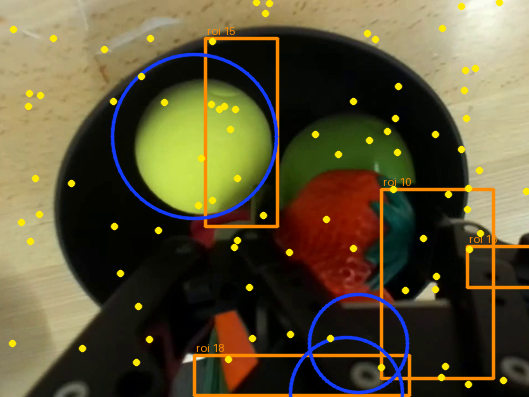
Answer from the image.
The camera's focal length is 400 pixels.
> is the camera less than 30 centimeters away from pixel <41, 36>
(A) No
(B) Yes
B
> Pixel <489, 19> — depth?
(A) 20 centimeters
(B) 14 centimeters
A
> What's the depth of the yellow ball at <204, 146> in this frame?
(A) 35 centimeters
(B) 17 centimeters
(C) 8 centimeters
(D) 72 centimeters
B
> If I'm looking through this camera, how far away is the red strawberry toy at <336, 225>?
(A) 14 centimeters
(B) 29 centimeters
A
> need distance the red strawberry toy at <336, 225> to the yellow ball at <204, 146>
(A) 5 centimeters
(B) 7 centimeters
B
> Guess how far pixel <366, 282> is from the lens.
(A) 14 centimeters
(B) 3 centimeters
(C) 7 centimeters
A
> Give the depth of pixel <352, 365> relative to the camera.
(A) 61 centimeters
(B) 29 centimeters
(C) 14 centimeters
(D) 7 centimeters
D
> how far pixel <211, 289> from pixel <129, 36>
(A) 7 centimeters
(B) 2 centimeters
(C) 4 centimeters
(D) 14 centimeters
D
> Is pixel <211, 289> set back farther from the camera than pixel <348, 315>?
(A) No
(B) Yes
B
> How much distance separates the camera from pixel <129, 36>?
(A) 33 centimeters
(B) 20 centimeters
B
